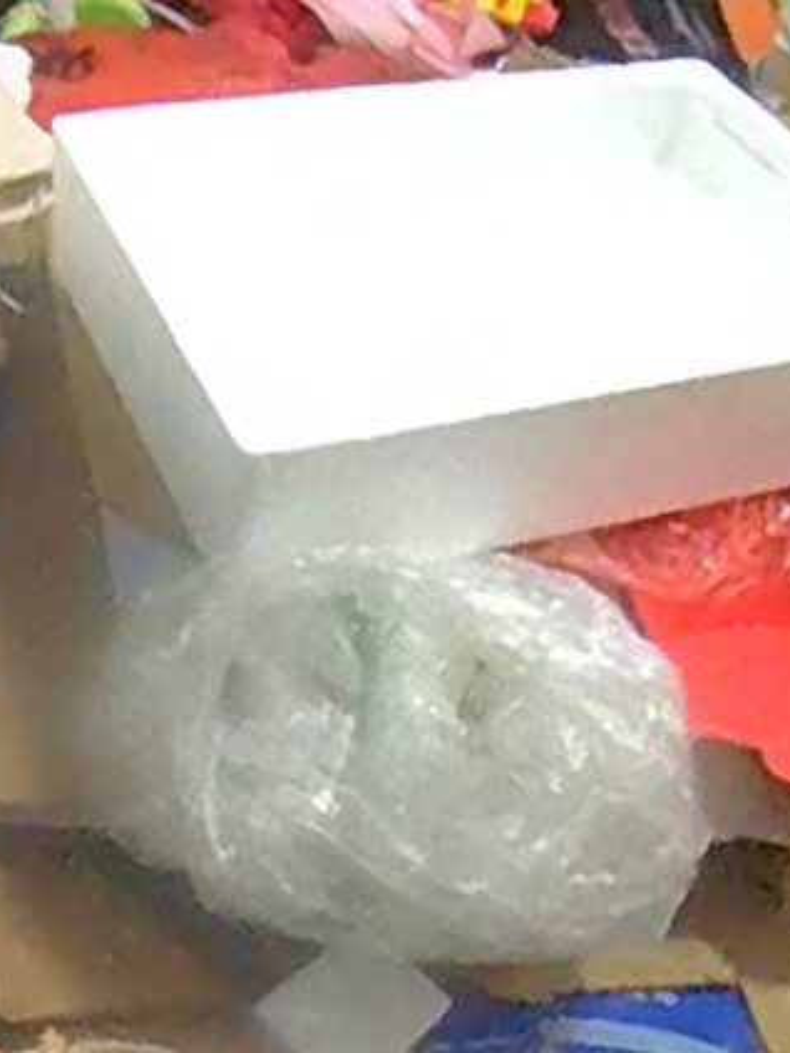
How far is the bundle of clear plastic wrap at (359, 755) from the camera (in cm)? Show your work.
Opposite edges: (83, 755), (695, 759)
Real size ≈ 29.4 cm
Size in the image = √((695 - 83)² + (759 - 755)²) = 612 px
Focal length ≈ 1560 px
Depth = focal length · real size / size in the image = 1560 · 29.4 / 612 = 74.9 cm
